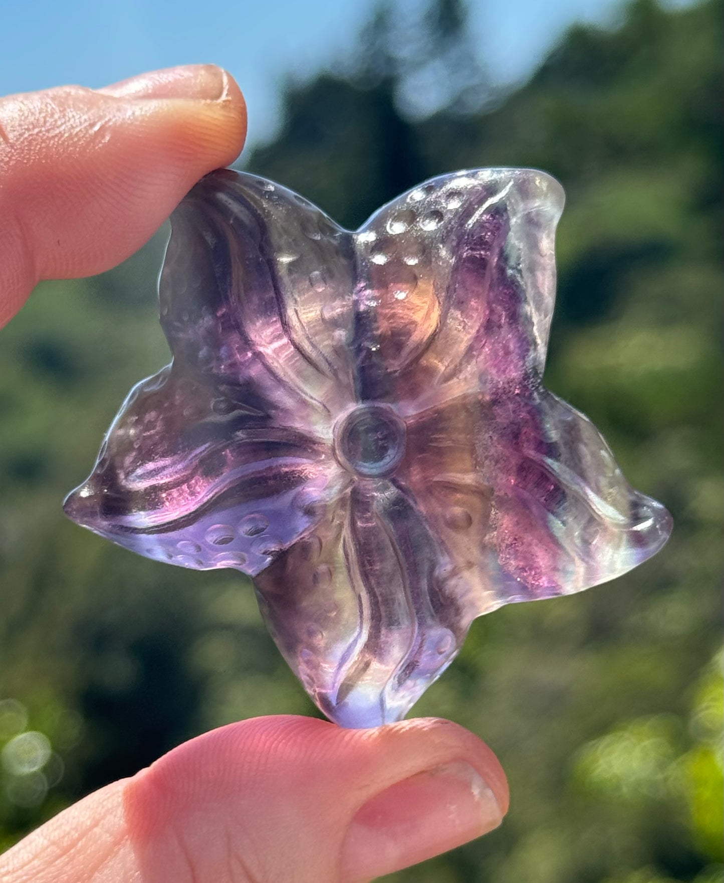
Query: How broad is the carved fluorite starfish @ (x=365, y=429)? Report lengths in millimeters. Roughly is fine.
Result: Edge to edge, the carved fluorite starfish @ (x=365, y=429) spans 52 mm.
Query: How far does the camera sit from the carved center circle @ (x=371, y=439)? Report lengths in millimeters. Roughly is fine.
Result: From the lens, the carved center circle @ (x=371, y=439) is about 141 mm away.
